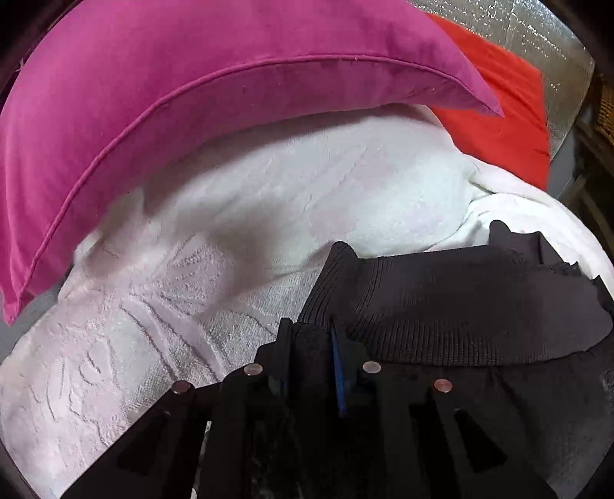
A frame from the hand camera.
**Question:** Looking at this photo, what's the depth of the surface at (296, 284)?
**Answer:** approximately 15.9 cm

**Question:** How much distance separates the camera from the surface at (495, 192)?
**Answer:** approximately 23.7 cm

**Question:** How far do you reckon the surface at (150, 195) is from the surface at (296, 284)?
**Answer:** approximately 13.0 cm

